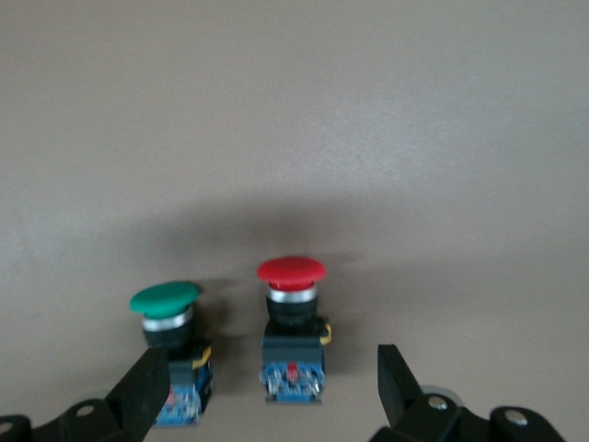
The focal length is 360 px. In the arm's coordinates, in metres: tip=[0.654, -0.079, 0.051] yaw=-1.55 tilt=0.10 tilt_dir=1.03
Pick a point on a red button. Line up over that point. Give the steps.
Red button: pixel (293, 332)
Spot straight below the gripper: (282, 324)
Offset right in the picture: about 0.006 m
Offset up in the picture: about -0.005 m
Picture right, in the arm's axes = (cos(yaw), sin(yaw)) = (cos(-1.55), sin(-1.55)) = (0.021, -1.000)
Picture up, in the arm's axes = (-sin(yaw), cos(yaw)) = (1.000, 0.021)
Move = offset right * picture right + offset up * picture up = 0.006 * (0.021, -1.000) + (-0.005) * (1.000, 0.021) = (-0.005, -0.006) m
Goal = tip + move = (0.654, -0.079) + (-0.005, -0.006) = (0.649, -0.085) m
Length of the move = sqrt((-0.005)^2 + (-0.006)^2) = 0.008 m
Lined up to begin with (within 0.02 m)? 0.008 < 0.02, so yes
